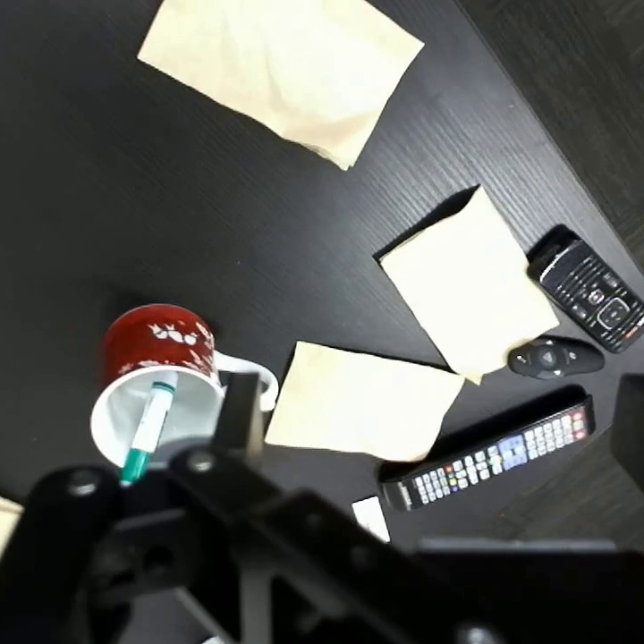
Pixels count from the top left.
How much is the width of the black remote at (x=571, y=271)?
About 0.053 m.

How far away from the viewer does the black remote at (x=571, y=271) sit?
About 0.572 m.

